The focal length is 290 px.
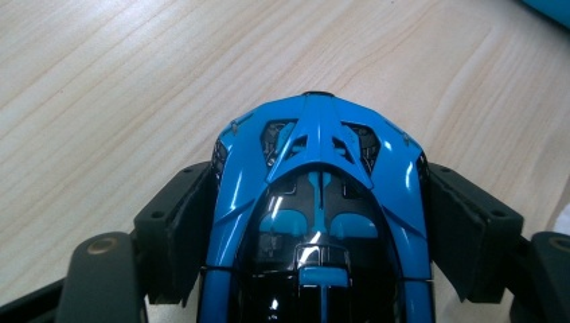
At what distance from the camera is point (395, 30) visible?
13.8 centimetres

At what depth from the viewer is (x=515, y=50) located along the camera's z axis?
135 millimetres

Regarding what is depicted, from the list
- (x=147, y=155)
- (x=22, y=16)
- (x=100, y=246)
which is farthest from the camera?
(x=22, y=16)

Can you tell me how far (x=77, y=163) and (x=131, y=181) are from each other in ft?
0.076

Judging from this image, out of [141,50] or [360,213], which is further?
[141,50]

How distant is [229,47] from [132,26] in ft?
0.155

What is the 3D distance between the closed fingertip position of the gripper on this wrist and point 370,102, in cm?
4.4

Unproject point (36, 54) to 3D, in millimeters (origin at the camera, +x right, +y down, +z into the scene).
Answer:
(-110, -48, 129)

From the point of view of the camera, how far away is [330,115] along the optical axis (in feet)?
0.273

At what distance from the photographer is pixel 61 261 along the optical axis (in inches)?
3.98

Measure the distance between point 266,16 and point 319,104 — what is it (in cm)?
7.7

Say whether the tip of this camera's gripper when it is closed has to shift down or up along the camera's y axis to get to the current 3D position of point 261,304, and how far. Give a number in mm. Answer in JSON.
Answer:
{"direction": "down", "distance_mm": 26}

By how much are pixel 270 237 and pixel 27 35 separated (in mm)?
149

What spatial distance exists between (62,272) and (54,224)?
0.059 ft

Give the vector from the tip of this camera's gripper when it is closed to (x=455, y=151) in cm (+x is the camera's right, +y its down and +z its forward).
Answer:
(5.9, -1.2, 0.5)

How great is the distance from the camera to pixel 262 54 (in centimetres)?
13.2

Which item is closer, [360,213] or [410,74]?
[360,213]

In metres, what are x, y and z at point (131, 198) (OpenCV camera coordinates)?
(-0.058, 0.014, 0.109)

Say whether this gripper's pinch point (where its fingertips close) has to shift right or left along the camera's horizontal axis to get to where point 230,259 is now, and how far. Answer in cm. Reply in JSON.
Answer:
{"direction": "left", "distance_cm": 2.3}

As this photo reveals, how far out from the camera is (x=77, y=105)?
121 millimetres

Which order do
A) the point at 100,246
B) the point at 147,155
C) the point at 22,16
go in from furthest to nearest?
the point at 22,16 → the point at 147,155 → the point at 100,246

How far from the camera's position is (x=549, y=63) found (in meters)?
0.133

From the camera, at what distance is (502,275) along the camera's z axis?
0.064 meters

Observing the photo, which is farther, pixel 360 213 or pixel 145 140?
pixel 145 140

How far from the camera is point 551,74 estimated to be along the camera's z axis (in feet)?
0.431

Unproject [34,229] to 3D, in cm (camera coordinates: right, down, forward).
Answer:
(-9.1, 2.4, 10.4)

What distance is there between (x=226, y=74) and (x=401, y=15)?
0.293 ft
